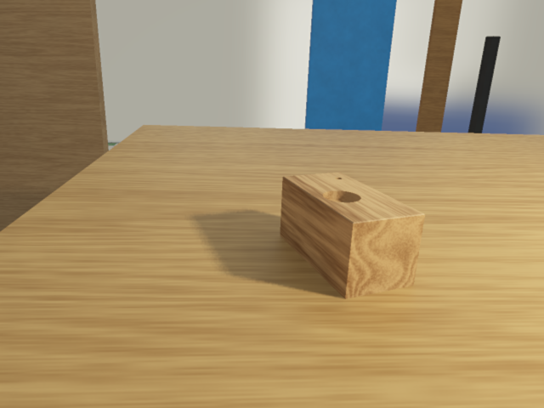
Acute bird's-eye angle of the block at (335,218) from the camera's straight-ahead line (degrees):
23
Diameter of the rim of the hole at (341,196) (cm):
2.3
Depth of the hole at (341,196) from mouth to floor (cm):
0.6
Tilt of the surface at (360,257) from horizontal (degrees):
90
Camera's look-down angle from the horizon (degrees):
19
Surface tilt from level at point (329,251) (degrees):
90
